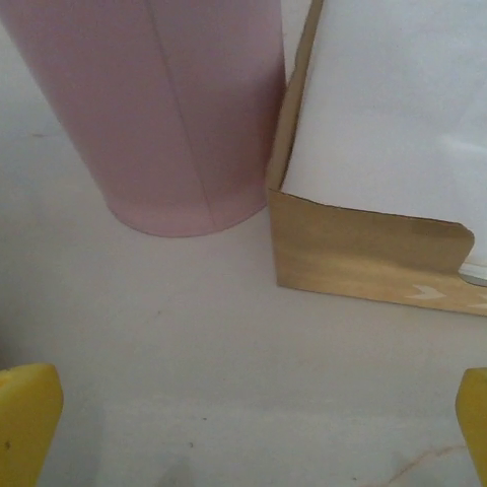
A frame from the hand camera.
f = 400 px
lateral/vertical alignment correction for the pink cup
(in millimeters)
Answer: Left: 31 millimeters, up: 58 millimeters
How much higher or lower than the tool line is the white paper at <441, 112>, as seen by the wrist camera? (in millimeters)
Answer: Up: 48 millimeters
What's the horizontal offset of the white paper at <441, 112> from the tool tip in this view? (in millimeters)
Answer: Right: 73 millimeters
